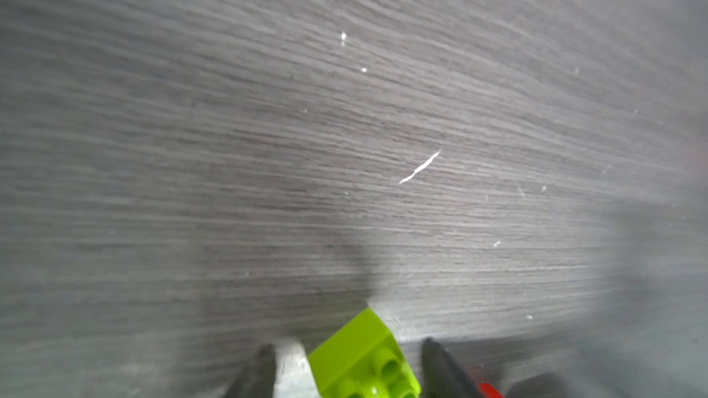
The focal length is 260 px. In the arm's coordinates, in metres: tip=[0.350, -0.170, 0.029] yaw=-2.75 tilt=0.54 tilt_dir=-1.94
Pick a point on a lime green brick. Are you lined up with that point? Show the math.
Lime green brick: pixel (364, 387)
Going straight down, the gripper lands at: (334, 340)
Gap right in the image ≈ 0.005 m
Gap up in the image ≈ -0.007 m
Image right, in the arm's axes = (cos(yaw), sin(yaw)) = (cos(-2.75), sin(-2.75)) = (-0.924, -0.382)
Image up, in the arm's axes = (-sin(yaw), cos(yaw)) = (0.382, -0.924)
Move = gap right × image right + gap up × image up = 0.005 × (-0.924, -0.382) + (-0.007) × (0.382, -0.924) = (-0.007, 0.005) m
Target = tip + move = (0.350, -0.170) + (-0.007, 0.005) = (0.343, -0.165) m
Distance to move = √((-0.007)² + 0.005²) = 0.009 m
Lined up (within 0.02 m)? 0.009 < 0.02, so yes
